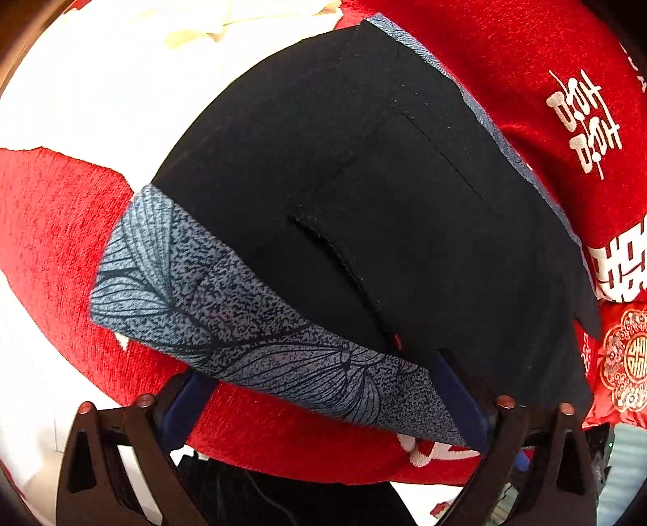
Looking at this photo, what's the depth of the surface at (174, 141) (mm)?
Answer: 121 mm from the camera.
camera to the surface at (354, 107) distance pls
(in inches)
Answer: Depth: 6.0 in.
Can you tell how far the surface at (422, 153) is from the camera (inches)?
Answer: About 6.9 in.
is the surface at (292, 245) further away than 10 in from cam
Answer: No
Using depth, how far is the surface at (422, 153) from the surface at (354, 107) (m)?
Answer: Just about 0.067 m.
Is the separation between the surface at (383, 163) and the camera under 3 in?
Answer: No
